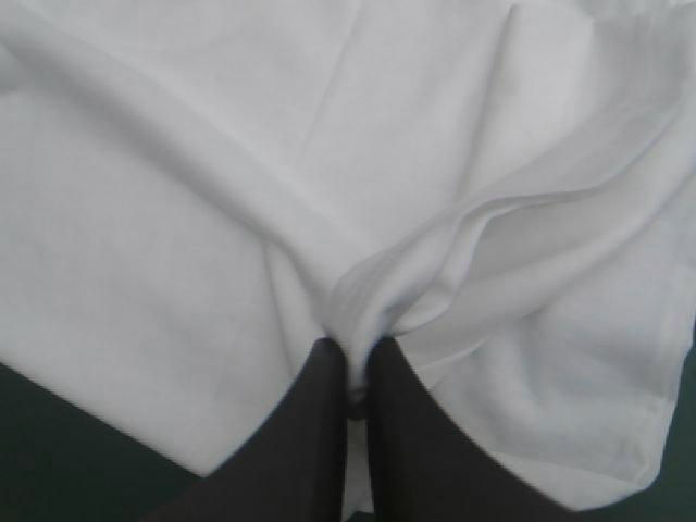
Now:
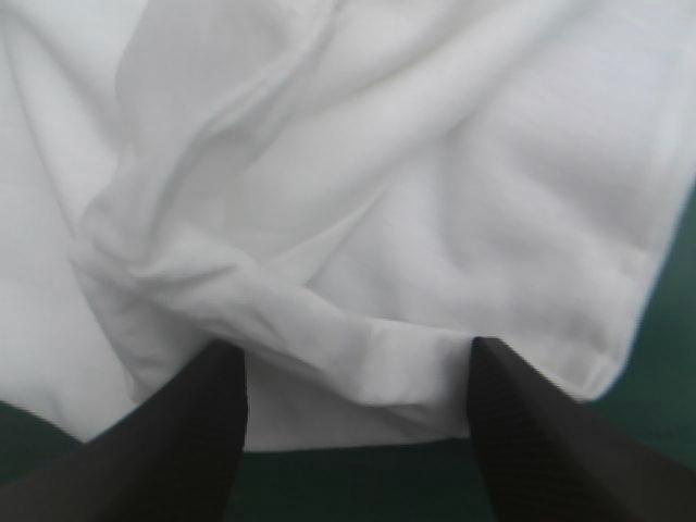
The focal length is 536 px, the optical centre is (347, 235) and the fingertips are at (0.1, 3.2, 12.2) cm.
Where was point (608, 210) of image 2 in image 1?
[635, 372]
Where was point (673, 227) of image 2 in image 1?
[677, 384]
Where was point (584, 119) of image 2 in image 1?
[612, 316]
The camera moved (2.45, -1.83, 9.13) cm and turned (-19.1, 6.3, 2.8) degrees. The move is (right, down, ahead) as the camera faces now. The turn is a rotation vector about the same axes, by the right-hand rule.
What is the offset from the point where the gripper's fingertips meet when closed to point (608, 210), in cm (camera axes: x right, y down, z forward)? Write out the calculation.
In image 1: (635, 372)
Lens distortion: small
With the camera's turn undone = (635, 372) rotated by (19.1, -6.3, -2.8) degrees = (559, 176)
Disparity in x = 559 - 608 = -49 px
Pixels from centre = 559 - 347 = 212 px
Depth = (focal length * move right - pixels from centre * move ahead) / disparity = (536 * 2.45 - 212 * 9.13) / (-49) = (1313.2 - 1935.56) / (-49) = -622.36 / (-49) = 12.7 cm
Right of the camera = (x - centre x) * depth / focal length = (608 - 347) * 12.7 / 536 = 6.2 cm
Down from the camera = (y - centre y) * depth / focal length = (210 - 235) * 12.7 / 536 = -0.6 cm
Offset = (right, down, depth) - fingertips = (6.2, -0.6, 12.7) - (0.1, 3.2, 12.2) = (6.1, -3.8, 0.5) cm
Between the fingers? no
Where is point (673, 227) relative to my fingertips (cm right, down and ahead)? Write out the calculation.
In image 1: (677, 384)
Lens distortion: small
With the camera's turn undone = (677, 384) rotated by (19.1, -6.3, -2.8) degrees = (594, 185)
Disparity in x = 594 - 673 = -79 px
Pixels from centre = 594 - 347 = 247 px
Depth = (focal length * move right - pixels from centre * move ahead) / disparity = (536 * 2.45 - 247 * 9.13) / (-79) = (1313.2 - 2255.11) / (-79) = -941.91 / (-79) = 11.9 cm
Right of the camera = (x - centre x) * depth / focal length = (673 - 347) * 11.9 / 536 = 7.2 cm
Down from the camera = (y - centre y) * depth / focal length = (227 - 235) * 11.9 / 536 = -0.2 cm
Offset = (right, down, depth) - fingertips = (7.2, -0.2, 11.9) - (0.1, 3.2, 12.2) = (7.1, -3.4, -0.3) cm
Between the fingers? no
